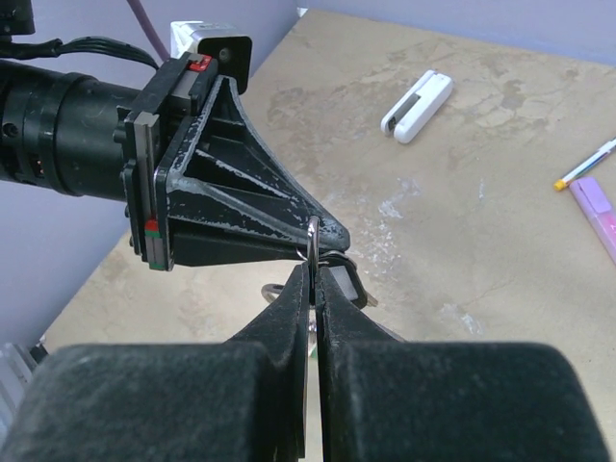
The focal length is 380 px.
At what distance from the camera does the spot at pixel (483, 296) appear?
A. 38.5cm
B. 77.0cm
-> A
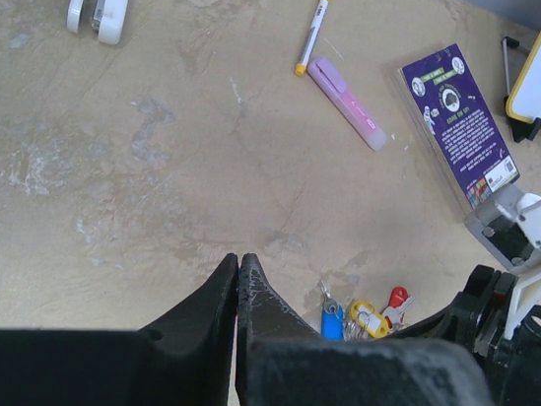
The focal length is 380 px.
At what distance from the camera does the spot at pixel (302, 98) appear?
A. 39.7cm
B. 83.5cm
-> A
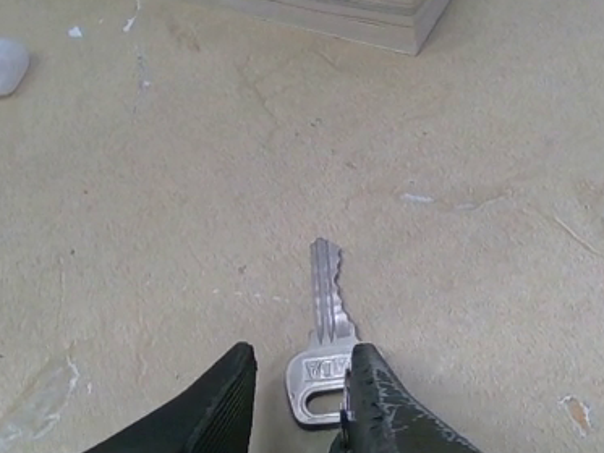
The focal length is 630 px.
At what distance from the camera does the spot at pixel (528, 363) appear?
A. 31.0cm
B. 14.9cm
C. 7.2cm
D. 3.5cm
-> B
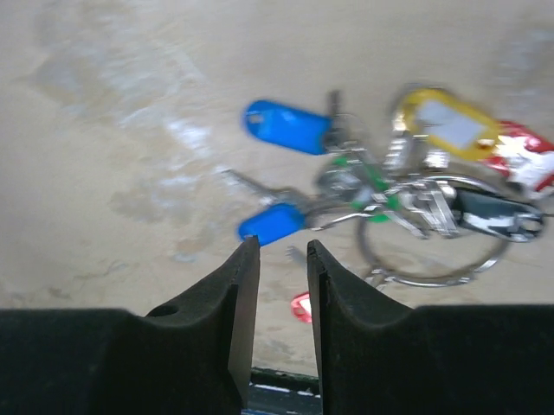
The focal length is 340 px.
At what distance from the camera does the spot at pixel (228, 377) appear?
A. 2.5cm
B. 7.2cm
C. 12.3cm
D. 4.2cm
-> B
